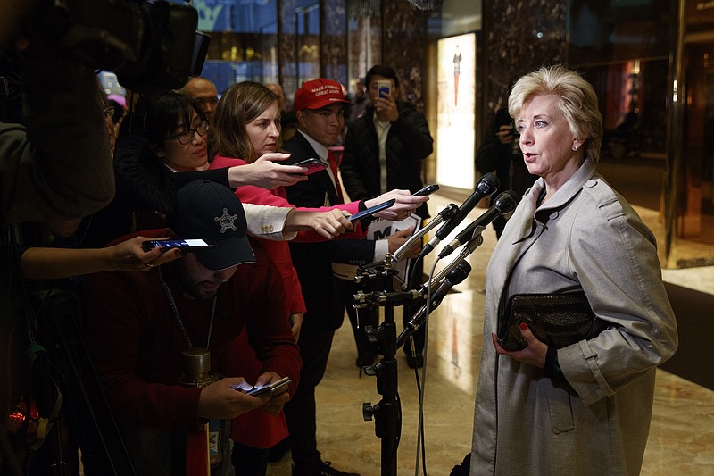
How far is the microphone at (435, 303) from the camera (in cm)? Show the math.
Edges: (468, 262), (396, 342)
Physical size parallel to the image plane ≈ 29.0 cm
Size in pixels = sqrt((468 - 396)^2 + (342 - 262)^2) = 108 px
Focal length ≈ 760 px
Distance from the camera = focal length * physical size / size in pixels = 760 * 29.0 / 108 = 204.1 cm
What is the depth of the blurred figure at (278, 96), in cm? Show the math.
Edges: (268, 83), (285, 110)
Physical size parallel to the image plane ≈ 24.4 cm
Size in pixels = sqrt((285 - 268)^2 + (110 - 83)^2) = 32 px
Distance from the camera = focal length * physical size / size in pixels = 760 * 24.4 / 32 = 579.5 cm
